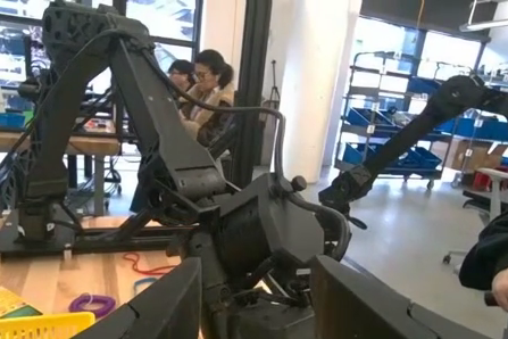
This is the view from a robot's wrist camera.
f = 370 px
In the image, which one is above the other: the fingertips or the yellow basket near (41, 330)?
the fingertips
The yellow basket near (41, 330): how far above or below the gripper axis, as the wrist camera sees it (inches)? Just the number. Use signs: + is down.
7.6
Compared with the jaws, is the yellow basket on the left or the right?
left
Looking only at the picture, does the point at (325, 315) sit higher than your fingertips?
no
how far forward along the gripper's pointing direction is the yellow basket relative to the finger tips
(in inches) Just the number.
8.5
